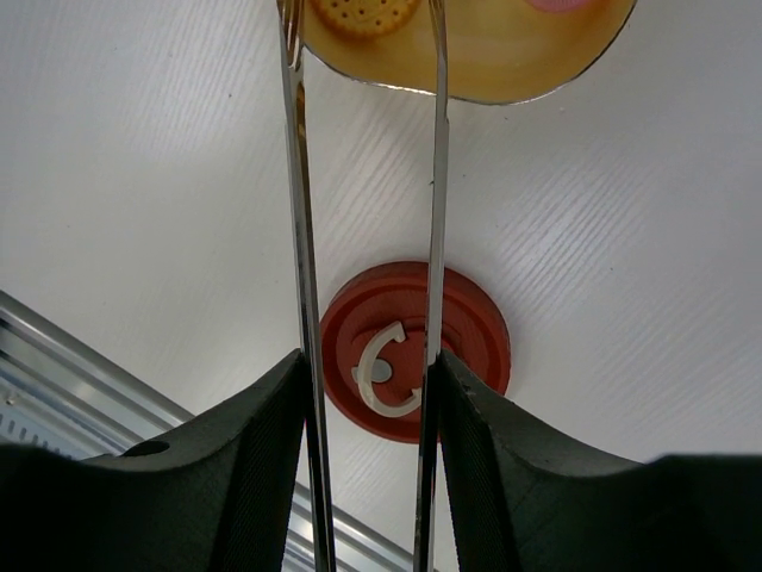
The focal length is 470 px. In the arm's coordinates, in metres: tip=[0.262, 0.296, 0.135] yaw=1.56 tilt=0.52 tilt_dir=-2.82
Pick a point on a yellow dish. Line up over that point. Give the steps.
Yellow dish: at (512, 50)
Going straight down, the gripper lands at: (411, 245)
Offset right in the image ≈ 0.042 m
Offset up in the image ≈ 0.096 m
Image right, in the arm's axes = (cos(yaw), sin(yaw)) = (cos(1.56), sin(1.56)) = (0.011, 1.000)
Image up, in the arm's axes = (-sin(yaw), cos(yaw)) = (-1.000, 0.011)
Move = offset right × image right + offset up × image up = 0.042 × (0.011, 1.000) + 0.096 × (-1.000, 0.011) = (-0.096, 0.043) m
Target = tip + move = (0.262, 0.296) + (-0.096, 0.043) = (0.166, 0.339) m
Length of the move = √((-0.096)² + 0.043²) = 0.105 m
Already lined up (within 0.02 m)? 0.105 ≥ 0.02, so no
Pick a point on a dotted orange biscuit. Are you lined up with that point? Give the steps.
Dotted orange biscuit: at (353, 18)
Going straight down, the gripper lands at: (411, 245)
Offset right in the image ≈ -0.027 m
Offset up in the image ≈ 0.109 m
Image right, in the arm's axes = (cos(yaw), sin(yaw)) = (cos(1.56), sin(1.56)) = (0.011, 1.000)
Image up, in the arm's axes = (-sin(yaw), cos(yaw)) = (-1.000, 0.011)
Move = offset right × image right + offset up × image up = -0.027 × (0.011, 1.000) + 0.109 × (-1.000, 0.011) = (-0.109, -0.026) m
Target = tip + move = (0.262, 0.296) + (-0.109, -0.026) = (0.153, 0.270) m
Length of the move = √((-0.109)² + (-0.026)²) = 0.112 m
Lined up (within 0.02 m)? 0.112 ≥ 0.02, so no
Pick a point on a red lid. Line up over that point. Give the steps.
Red lid: at (382, 297)
Going straight down, the gripper lands at: (411, 245)
Offset right in the image ≈ -0.014 m
Offset up in the image ≈ -0.028 m
Image right, in the arm's axes = (cos(yaw), sin(yaw)) = (cos(1.56), sin(1.56)) = (0.011, 1.000)
Image up, in the arm's axes = (-sin(yaw), cos(yaw)) = (-1.000, 0.011)
Move = offset right × image right + offset up × image up = -0.014 × (0.011, 1.000) + (-0.028) × (-1.000, 0.011) = (0.028, -0.014) m
Target = tip + move = (0.262, 0.296) + (0.028, -0.014) = (0.290, 0.282) m
Length of the move = √(0.028² + (-0.014)²) = 0.031 m
Already lined up (within 0.02 m)? 0.031 ≥ 0.02, so no
